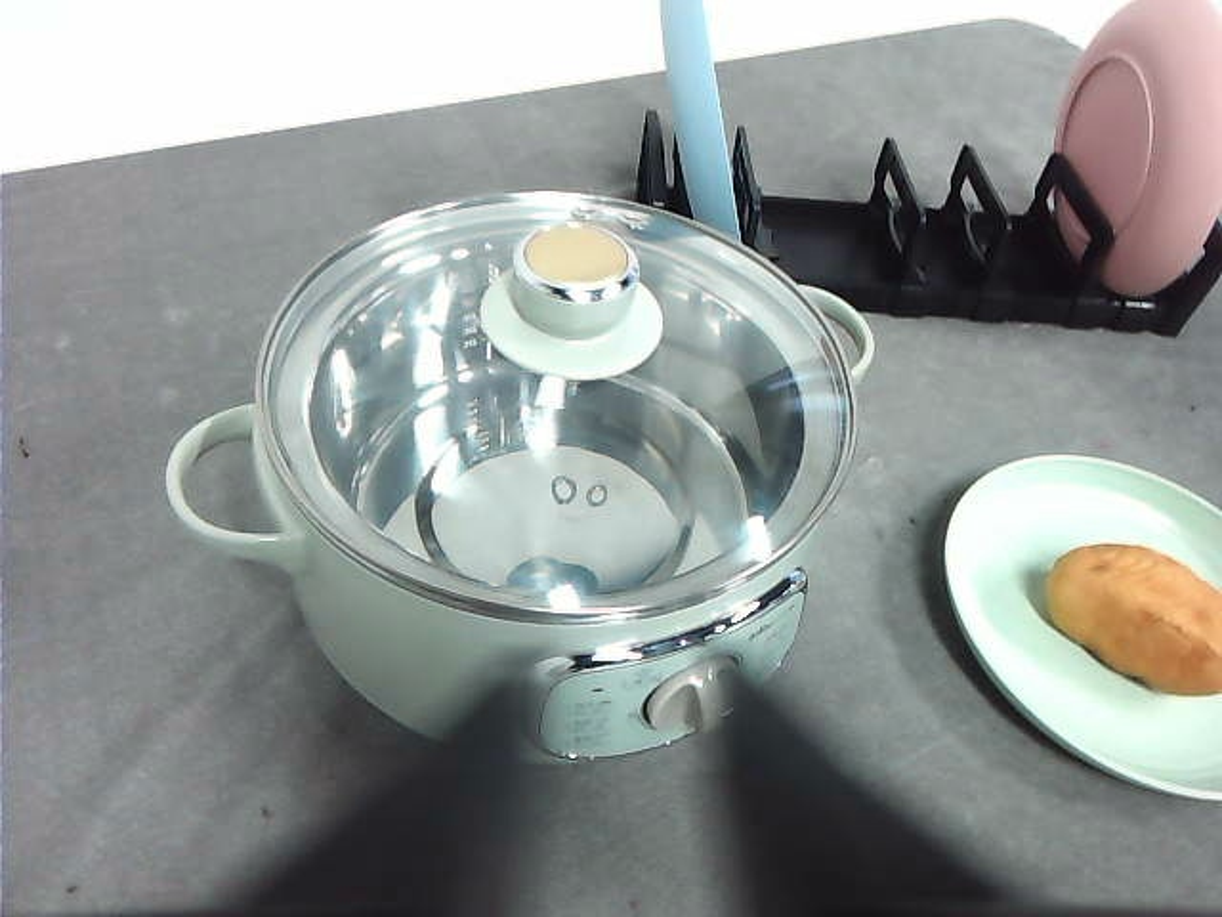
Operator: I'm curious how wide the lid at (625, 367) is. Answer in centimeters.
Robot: Roughly 23.6 cm.
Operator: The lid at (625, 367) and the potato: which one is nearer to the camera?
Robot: The lid.
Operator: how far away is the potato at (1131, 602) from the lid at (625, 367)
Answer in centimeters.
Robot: Roughly 28.7 cm.
